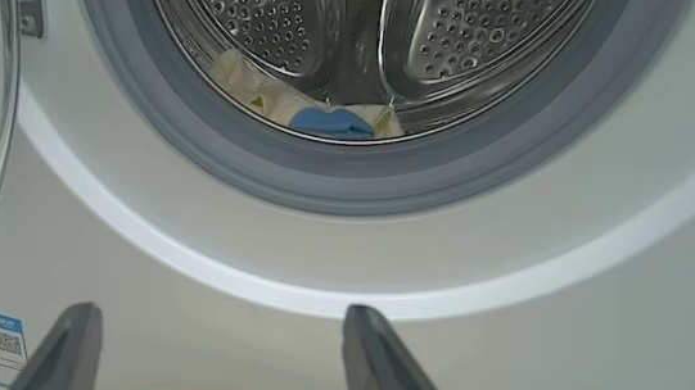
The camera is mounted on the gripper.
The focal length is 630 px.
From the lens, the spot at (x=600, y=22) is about 373mm away.
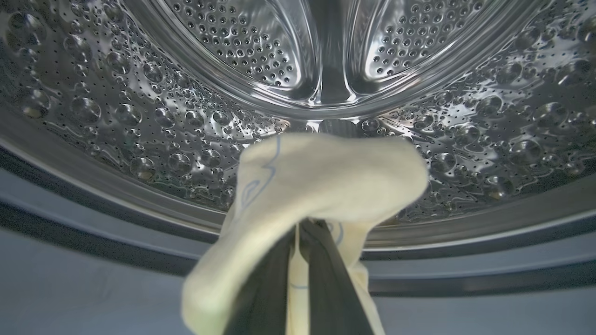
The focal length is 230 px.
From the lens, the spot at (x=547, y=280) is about 107mm away.
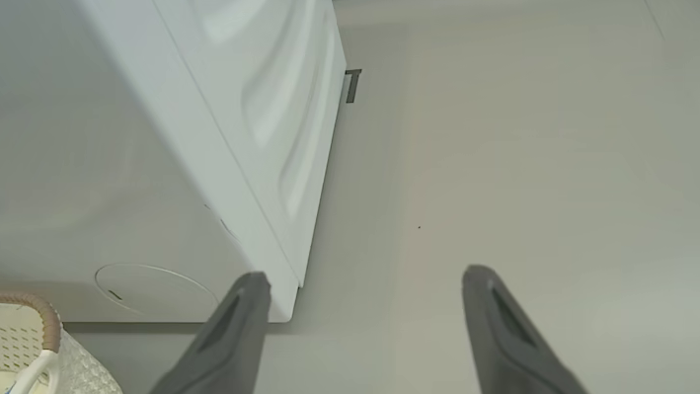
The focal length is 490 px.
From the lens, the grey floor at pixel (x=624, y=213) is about 500mm away.
